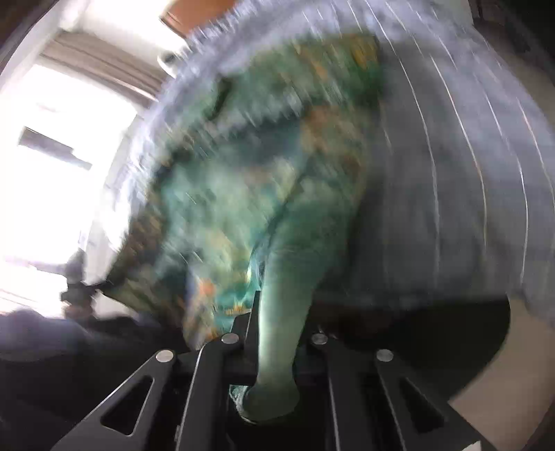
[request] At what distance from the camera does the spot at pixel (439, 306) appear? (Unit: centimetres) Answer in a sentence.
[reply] The spot at pixel (439, 306) is at a depth of 11.2 cm.
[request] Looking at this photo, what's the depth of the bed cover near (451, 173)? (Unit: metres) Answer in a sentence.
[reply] The distance from the camera to the bed cover near (451, 173) is 0.124 m.
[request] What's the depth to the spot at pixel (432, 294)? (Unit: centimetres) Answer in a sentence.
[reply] The spot at pixel (432, 294) lies at roughly 11.8 cm from the camera.
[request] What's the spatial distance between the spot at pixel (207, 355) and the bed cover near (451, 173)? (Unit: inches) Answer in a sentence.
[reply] Measured point to point, the spot at pixel (207, 355) and the bed cover near (451, 173) are 8.1 in apart.
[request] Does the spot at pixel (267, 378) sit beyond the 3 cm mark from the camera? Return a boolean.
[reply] True
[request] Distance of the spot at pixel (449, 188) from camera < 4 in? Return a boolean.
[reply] False
